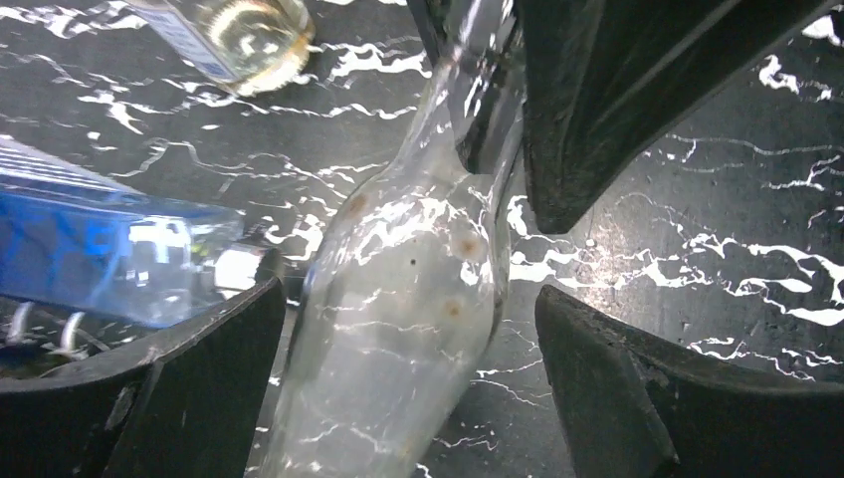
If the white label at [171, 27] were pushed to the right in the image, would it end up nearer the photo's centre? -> yes
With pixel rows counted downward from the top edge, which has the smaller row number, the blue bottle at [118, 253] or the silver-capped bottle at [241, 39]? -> the silver-capped bottle
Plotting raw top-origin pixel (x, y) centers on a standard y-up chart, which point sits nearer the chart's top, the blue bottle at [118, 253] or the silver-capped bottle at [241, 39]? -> the blue bottle
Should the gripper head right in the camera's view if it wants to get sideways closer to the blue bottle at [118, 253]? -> no
